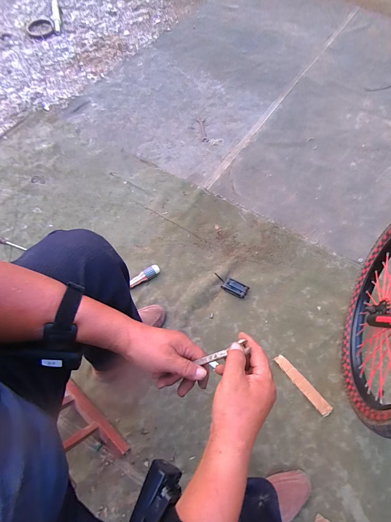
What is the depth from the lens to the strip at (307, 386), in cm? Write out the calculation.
Edges: (276, 356), (329, 414)
Physical span across the view ≈ 23.2 cm
Apparent span = √((329 - 276)² + (414 - 356)²) = 79 px
Focal length ≈ 260 px
Depth = focal length × physical span / apparent span = 260 × 23.2 / 79 = 76.4 cm
